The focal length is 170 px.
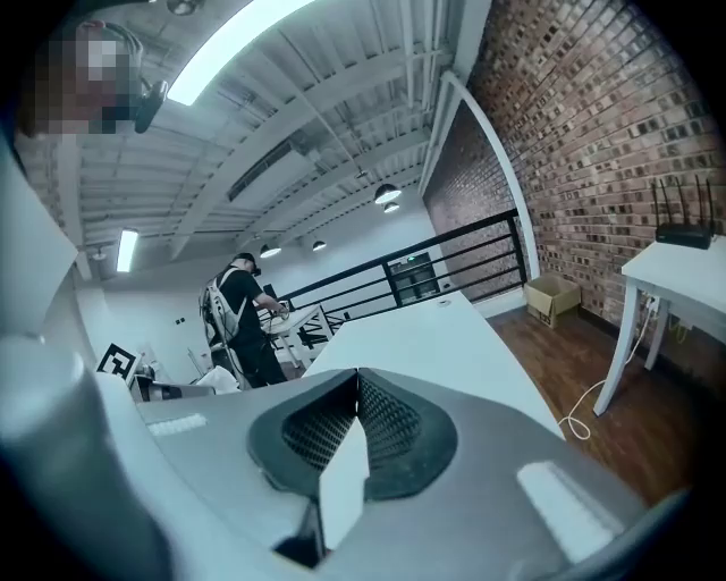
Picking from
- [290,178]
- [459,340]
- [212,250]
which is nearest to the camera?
[459,340]

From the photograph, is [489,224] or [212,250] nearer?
[489,224]

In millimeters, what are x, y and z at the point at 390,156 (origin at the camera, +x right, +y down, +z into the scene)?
(531, -2395, 2709)

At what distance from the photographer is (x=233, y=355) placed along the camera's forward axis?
39.39 inches

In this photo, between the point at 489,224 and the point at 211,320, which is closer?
the point at 211,320

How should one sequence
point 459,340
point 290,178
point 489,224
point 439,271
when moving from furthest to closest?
point 439,271 → point 290,178 → point 489,224 → point 459,340

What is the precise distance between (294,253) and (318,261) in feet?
3.021

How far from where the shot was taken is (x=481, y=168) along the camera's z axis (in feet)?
5.297

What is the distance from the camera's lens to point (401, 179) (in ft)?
14.222

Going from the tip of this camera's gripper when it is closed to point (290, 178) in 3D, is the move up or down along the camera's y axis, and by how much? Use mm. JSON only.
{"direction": "up", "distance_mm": 1701}

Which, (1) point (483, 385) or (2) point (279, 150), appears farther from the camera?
(2) point (279, 150)

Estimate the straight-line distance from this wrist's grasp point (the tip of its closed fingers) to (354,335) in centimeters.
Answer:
62.9

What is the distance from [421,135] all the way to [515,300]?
10.158 feet

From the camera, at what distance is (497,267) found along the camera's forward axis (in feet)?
7.273

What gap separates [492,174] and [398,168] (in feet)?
10.365

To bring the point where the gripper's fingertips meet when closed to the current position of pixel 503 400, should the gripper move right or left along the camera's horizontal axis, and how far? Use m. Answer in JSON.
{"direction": "right", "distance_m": 0.241}

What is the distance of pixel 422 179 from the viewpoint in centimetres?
408.5

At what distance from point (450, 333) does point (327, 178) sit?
3567 millimetres

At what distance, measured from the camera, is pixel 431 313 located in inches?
24.43

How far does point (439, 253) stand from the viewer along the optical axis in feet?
18.822

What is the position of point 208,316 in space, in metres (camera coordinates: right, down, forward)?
(-1.179, 0.234, 1.046)

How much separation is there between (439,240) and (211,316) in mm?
2050

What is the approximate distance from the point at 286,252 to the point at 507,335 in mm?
6285

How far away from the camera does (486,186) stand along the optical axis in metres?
1.717

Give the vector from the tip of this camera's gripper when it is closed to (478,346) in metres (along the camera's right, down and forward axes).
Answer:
(0.286, 0.094, 0.248)

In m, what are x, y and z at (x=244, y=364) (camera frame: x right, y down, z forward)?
(-0.885, 0.597, 1.077)

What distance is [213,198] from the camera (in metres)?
1.805
